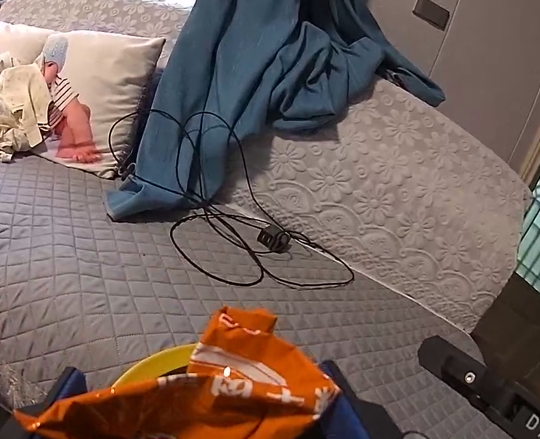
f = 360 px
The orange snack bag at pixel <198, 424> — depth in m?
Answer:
Around 0.089 m
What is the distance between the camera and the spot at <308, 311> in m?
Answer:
Around 0.642 m
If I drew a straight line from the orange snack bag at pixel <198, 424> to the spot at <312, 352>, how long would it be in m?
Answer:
Around 0.478 m
